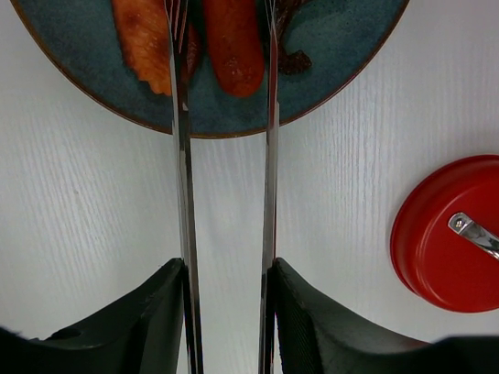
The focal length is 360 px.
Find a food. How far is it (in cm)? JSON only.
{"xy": [233, 47], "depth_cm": 17.4}
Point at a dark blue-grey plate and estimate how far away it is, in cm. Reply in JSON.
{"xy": [330, 64], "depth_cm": 19.1}
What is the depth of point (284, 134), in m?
0.222
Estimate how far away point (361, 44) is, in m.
0.185
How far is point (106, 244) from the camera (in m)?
0.247
